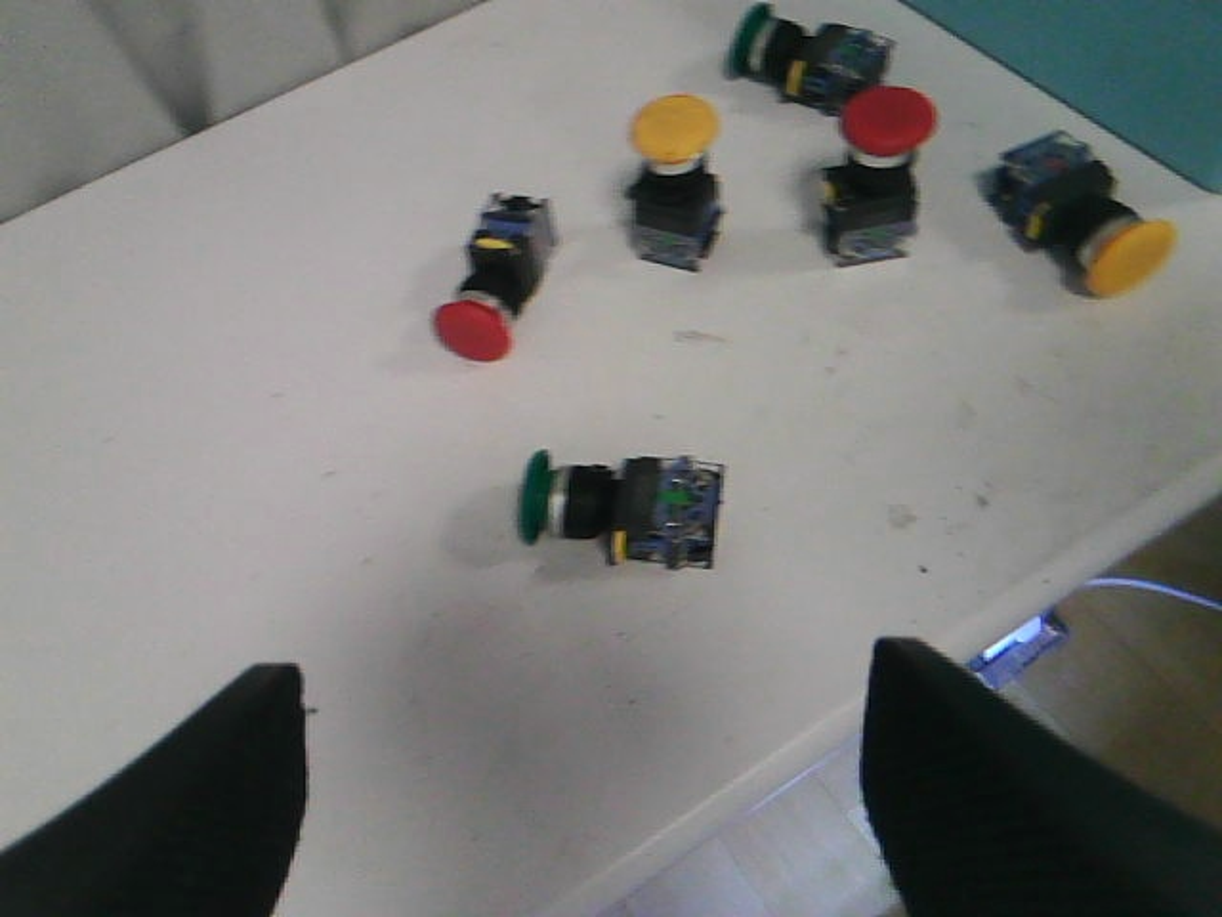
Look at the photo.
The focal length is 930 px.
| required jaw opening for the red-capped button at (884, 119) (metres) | 0.036 |
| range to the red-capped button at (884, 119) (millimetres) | 382 |
